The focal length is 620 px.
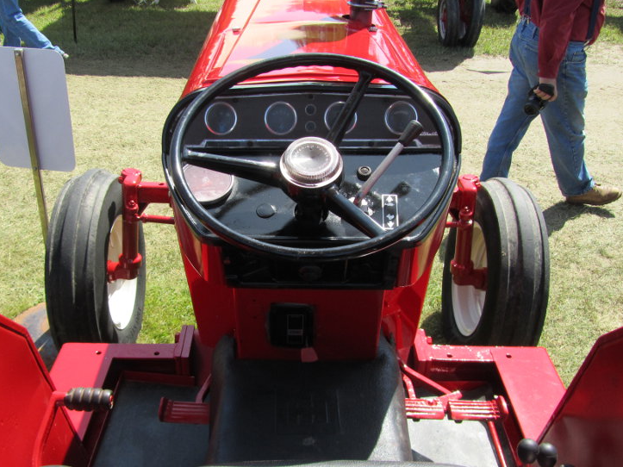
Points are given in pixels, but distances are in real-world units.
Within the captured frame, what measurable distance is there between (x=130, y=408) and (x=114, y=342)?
38 cm

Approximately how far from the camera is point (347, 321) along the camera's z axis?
1.89m

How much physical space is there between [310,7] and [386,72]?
129 centimetres

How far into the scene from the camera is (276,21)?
2609 mm

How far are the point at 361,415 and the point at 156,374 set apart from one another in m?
0.91

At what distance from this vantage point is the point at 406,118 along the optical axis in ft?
6.44

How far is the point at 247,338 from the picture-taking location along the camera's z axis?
1.93m

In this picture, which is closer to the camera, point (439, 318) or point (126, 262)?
point (126, 262)

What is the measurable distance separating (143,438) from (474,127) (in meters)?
4.11

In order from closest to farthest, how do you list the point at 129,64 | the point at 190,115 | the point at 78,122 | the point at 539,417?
the point at 190,115
the point at 539,417
the point at 78,122
the point at 129,64

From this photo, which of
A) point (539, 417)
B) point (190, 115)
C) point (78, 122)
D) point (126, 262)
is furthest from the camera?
point (78, 122)

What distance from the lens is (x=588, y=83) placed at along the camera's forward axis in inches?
261

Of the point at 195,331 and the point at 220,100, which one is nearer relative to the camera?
the point at 220,100

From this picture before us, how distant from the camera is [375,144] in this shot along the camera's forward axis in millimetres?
1901

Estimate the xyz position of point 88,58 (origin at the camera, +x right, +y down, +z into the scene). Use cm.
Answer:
(-251, -197, 691)

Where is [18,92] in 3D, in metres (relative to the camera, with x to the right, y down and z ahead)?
(-1.16, -0.56, 2.41)

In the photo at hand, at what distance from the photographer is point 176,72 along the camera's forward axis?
257 inches

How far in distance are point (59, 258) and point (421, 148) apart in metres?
1.41

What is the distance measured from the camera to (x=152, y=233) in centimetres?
374

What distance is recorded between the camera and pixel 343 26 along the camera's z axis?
2.56 m

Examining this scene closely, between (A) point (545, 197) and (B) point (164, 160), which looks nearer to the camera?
(B) point (164, 160)

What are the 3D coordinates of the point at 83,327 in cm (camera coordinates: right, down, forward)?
(-90, 37, 237)

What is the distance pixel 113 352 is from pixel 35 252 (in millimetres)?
1509
